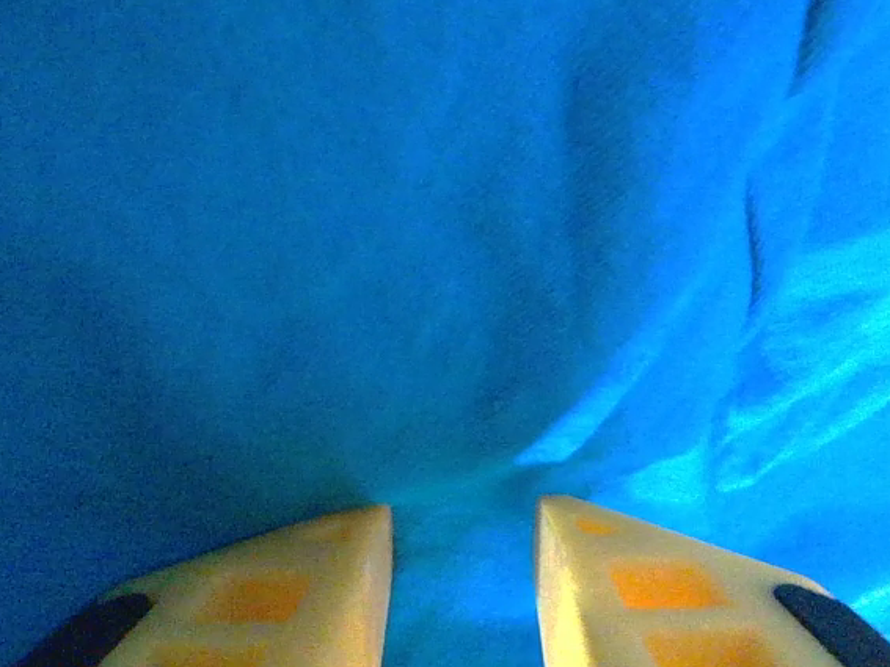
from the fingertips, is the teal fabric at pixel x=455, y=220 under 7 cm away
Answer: Yes
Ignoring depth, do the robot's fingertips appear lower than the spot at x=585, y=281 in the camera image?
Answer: Yes
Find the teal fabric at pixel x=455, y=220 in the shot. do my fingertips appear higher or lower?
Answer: Lower
